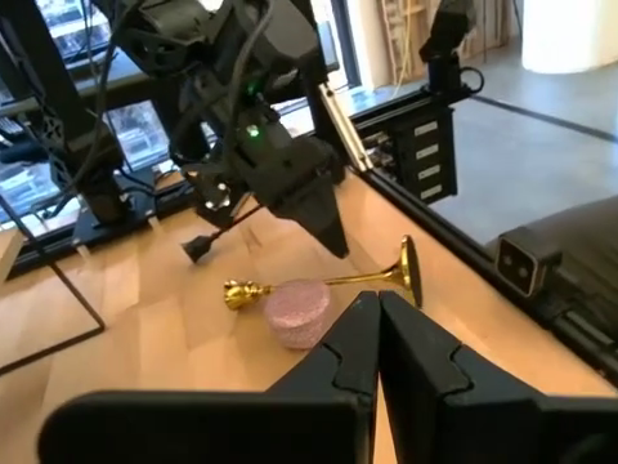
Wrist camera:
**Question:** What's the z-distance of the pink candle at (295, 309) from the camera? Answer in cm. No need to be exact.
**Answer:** 37 centimeters

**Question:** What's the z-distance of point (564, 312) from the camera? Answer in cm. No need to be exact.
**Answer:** 33 centimeters

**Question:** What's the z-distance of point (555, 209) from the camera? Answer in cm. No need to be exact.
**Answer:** 174 centimeters

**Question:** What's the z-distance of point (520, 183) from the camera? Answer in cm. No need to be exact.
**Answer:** 197 centimeters

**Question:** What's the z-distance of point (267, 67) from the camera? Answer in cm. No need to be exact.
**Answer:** 33 centimeters

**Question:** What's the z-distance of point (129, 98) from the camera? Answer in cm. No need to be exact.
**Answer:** 94 centimeters

